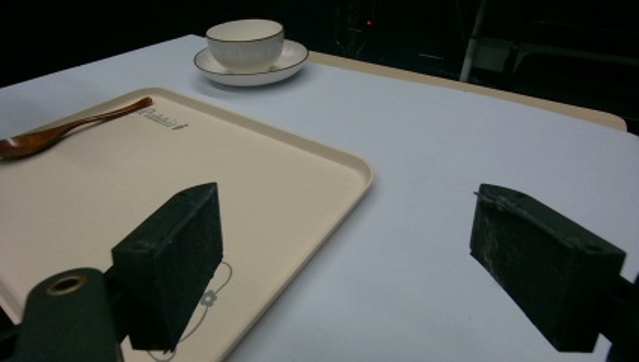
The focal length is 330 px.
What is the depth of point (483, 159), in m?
0.341
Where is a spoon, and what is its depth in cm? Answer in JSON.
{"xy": [18, 147], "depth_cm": 34.9}
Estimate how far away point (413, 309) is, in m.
0.211
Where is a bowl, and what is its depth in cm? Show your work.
Location: (244, 41)
Edge pixels: (208, 46), (282, 46)
Apparent size = 282 - 208 = 74 px
Actual size ≈ 10.4 cm
Distance from the camera = focal length · actual size / apparent size = 330 · 10.4 / 74 = 46.4 cm
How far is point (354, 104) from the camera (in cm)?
44.2
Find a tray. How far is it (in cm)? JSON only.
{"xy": [85, 190], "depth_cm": 30.9}
